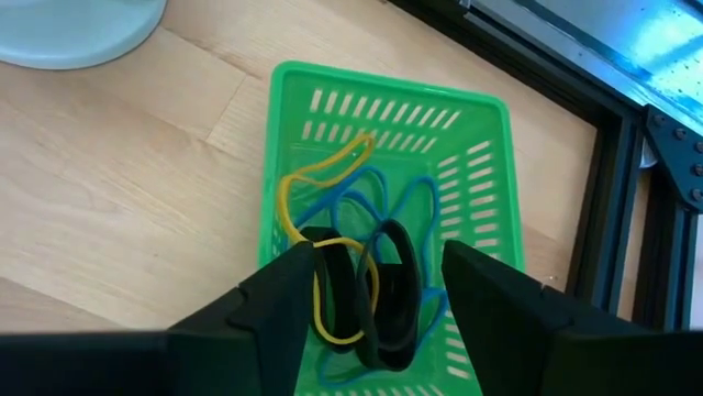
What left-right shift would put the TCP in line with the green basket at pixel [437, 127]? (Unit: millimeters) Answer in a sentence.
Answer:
The lateral offset of the green basket at pixel [437, 127] from the gripper fingertips is 35 mm right.
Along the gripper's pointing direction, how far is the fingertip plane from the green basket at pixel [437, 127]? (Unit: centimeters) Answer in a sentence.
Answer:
In the gripper's forward direction, the gap from the tips to the green basket at pixel [437, 127] measures 9.3 cm.
